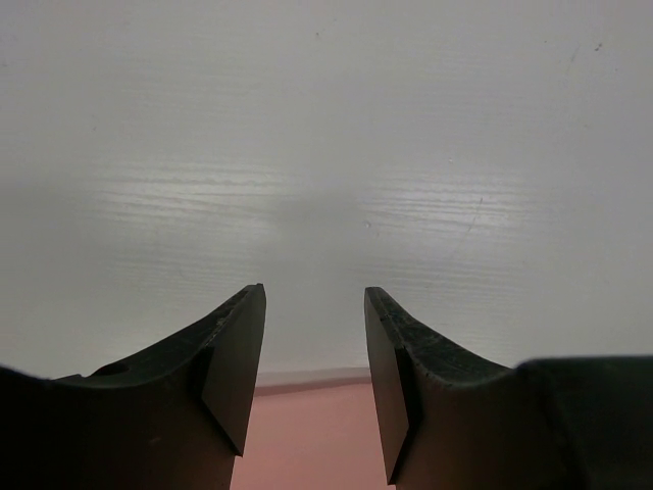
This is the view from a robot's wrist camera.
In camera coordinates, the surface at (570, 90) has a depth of 26 centimetres.
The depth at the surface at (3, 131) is 23 centimetres.
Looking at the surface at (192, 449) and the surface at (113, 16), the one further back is the surface at (113, 16).
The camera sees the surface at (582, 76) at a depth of 26 centimetres.
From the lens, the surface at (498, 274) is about 27 centimetres away.
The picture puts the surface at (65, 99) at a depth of 23 centimetres.
